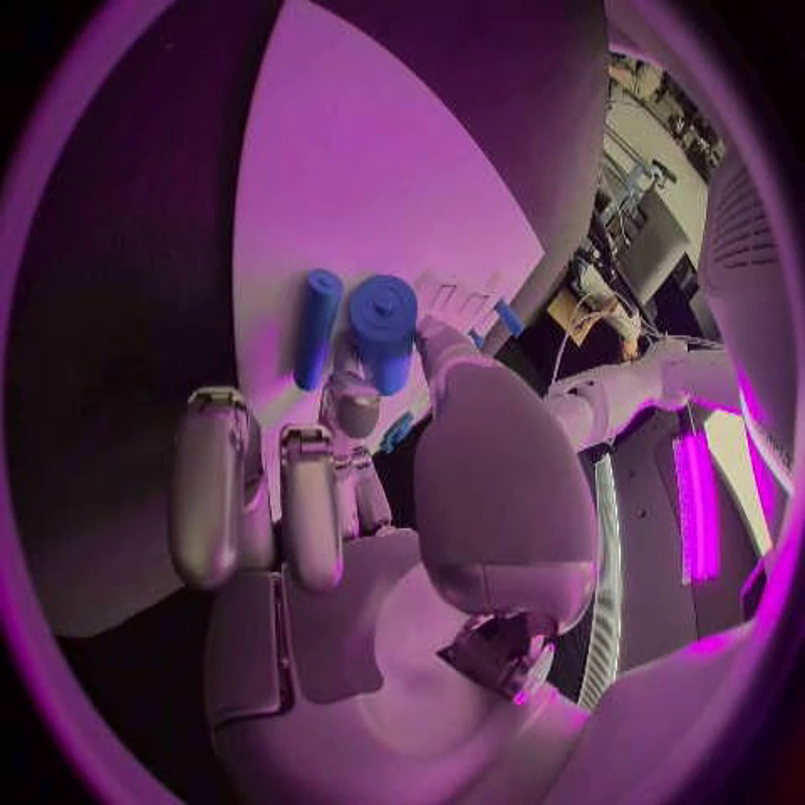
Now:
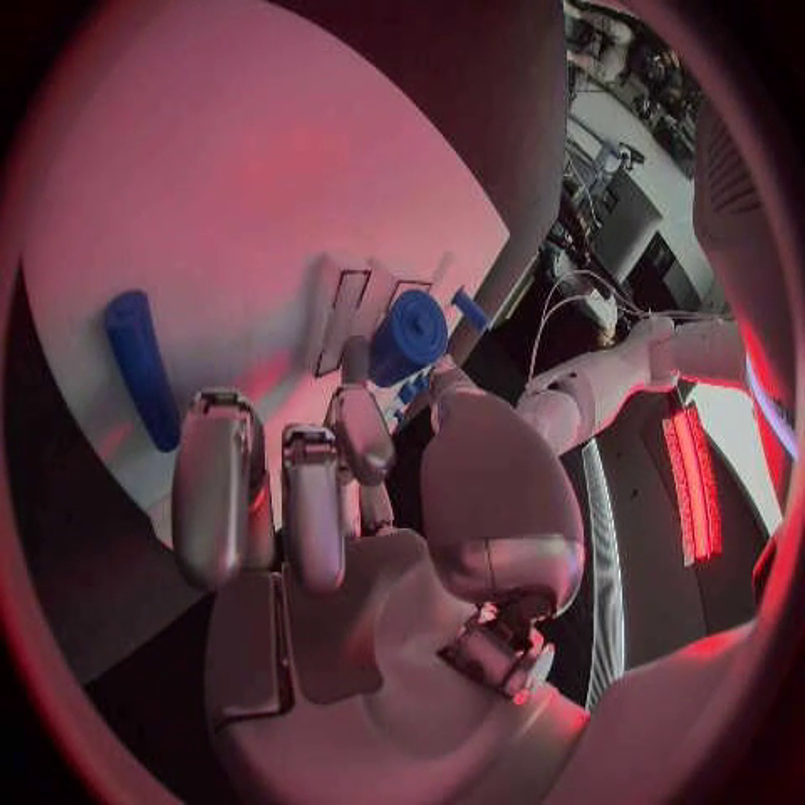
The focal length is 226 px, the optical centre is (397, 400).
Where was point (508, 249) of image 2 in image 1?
[542, 264]
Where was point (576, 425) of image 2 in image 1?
[590, 428]
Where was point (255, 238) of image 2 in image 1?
[394, 252]
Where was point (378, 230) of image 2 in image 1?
[458, 254]
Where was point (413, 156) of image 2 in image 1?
[487, 204]
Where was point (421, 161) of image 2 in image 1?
[492, 207]
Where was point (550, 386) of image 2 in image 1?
[570, 391]
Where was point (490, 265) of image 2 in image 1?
[526, 278]
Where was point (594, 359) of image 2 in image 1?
[612, 372]
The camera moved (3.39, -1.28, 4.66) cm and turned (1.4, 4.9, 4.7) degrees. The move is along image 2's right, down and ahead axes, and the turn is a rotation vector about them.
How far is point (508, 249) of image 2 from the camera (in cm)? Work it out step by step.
Match in image 1: (542, 264)
Lens distortion: too large to triangulate
Depth ~ 30.0 cm
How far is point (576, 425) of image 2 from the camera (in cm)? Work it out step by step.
Match in image 1: (590, 428)
Lens distortion: too large to triangulate
Depth ~ 27.8 cm
